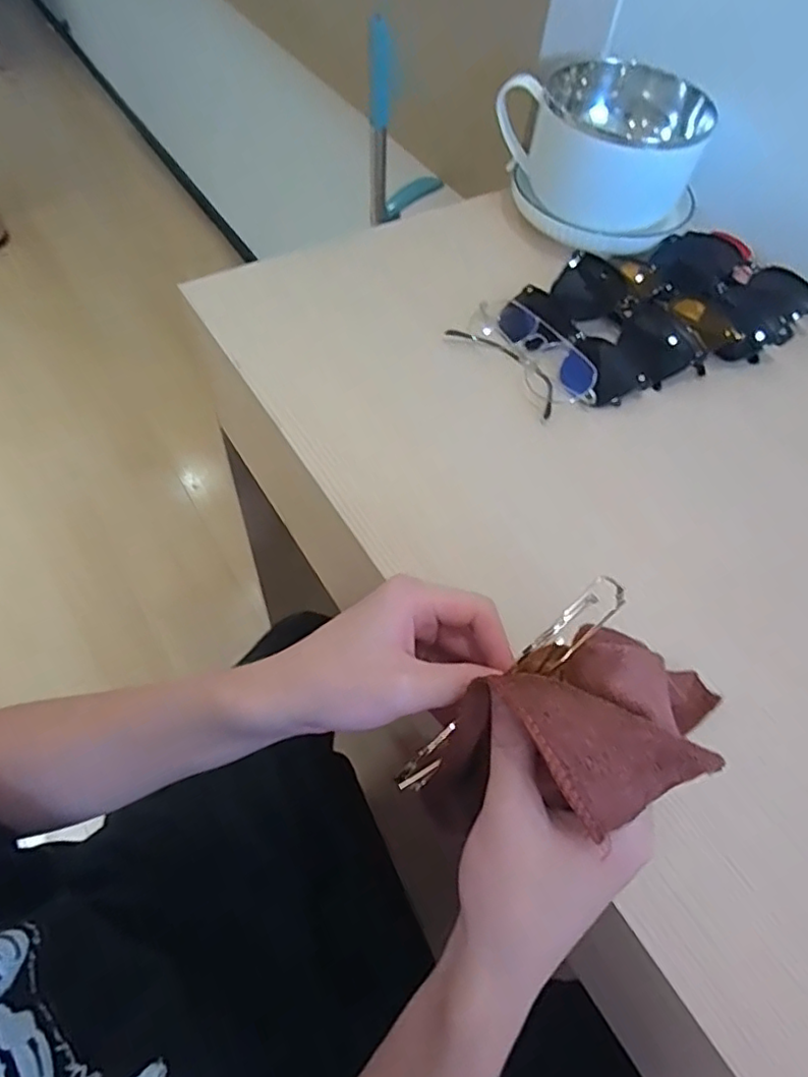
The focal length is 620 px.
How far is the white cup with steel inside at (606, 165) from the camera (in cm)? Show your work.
Opposite edges: (496, 118), (718, 118)
True size ≈ 20.7 cm
Size in pixels = 718 - 496 = 222 px
Distance from the camera = focal length × true size / size in pixels = 620 × 20.7 / 222 = 57.8 cm
